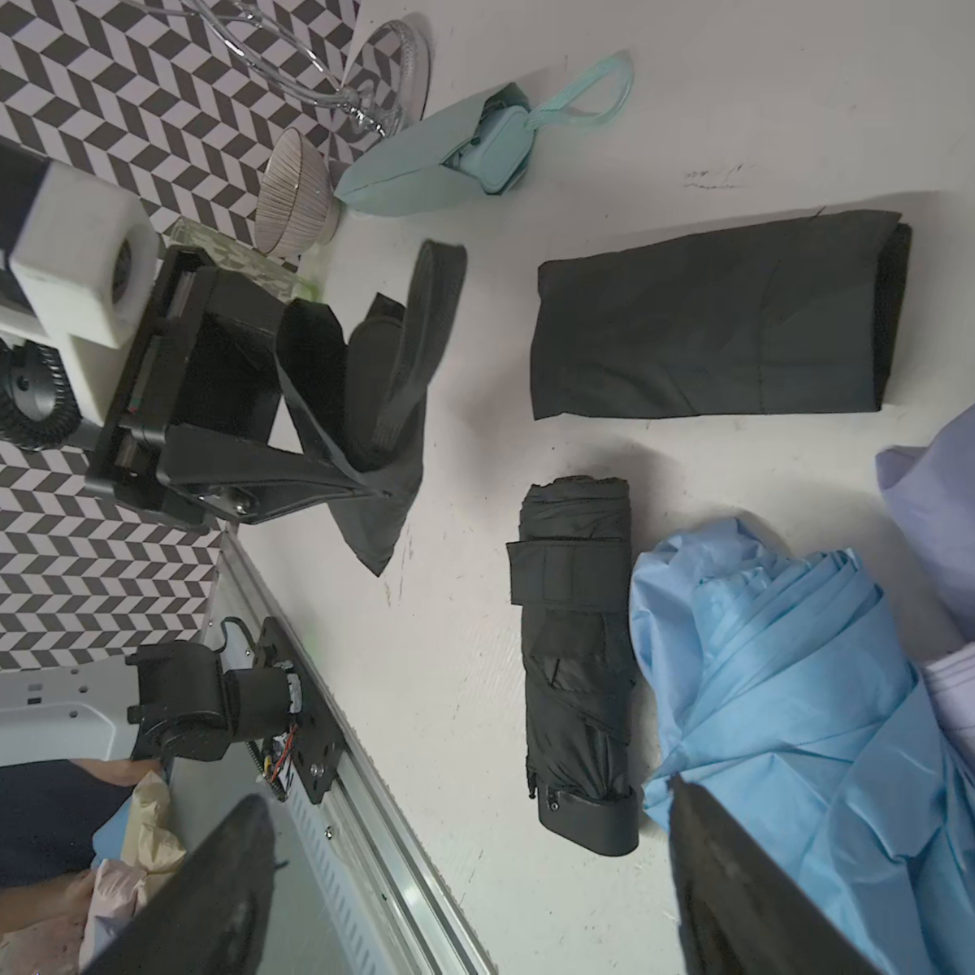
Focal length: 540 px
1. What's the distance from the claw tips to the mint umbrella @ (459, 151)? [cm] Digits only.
38.0
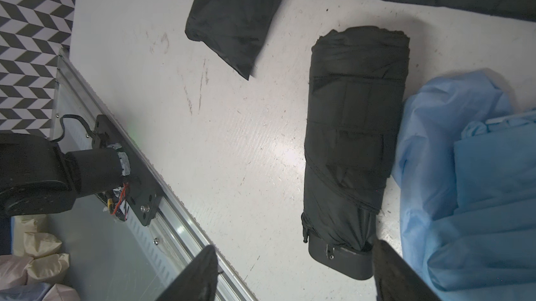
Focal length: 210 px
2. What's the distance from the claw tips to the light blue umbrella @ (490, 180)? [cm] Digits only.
10.7
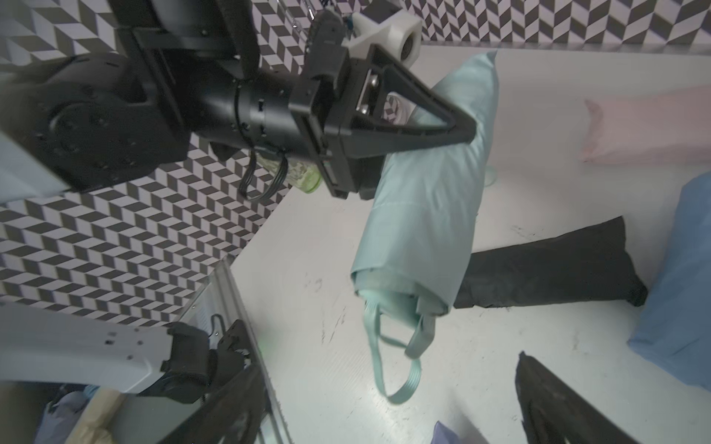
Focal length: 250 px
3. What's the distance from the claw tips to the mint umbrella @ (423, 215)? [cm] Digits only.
7.6
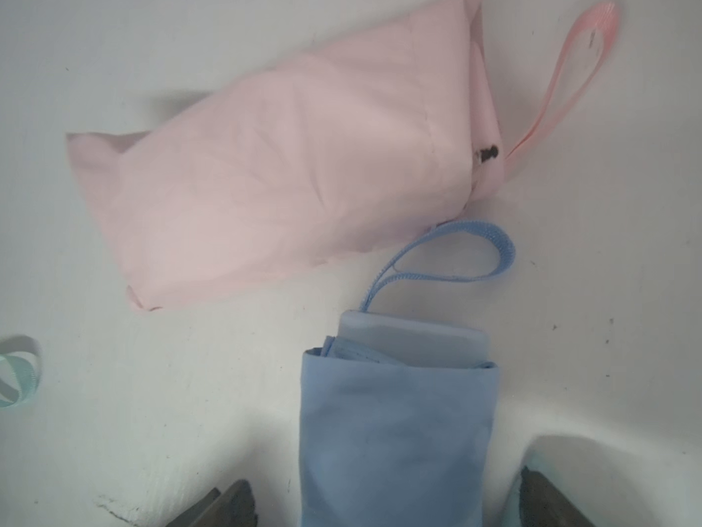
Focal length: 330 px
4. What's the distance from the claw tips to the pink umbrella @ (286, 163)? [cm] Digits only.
10.2
